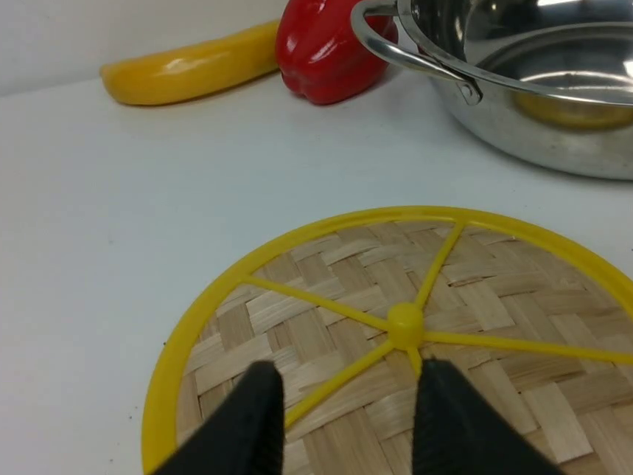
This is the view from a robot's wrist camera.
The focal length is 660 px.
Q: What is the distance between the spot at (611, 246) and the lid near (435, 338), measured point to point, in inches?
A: Just about 5.0 in.
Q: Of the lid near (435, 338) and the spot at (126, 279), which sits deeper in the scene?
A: The spot at (126, 279) is the farther one.
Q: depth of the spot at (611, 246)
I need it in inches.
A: It's 13.3 in away.
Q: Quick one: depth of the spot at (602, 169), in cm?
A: I'd say 35.8 cm.
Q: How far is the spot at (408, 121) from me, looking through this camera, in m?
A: Around 0.446 m.
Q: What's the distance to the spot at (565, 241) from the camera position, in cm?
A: I'd say 32.7 cm.
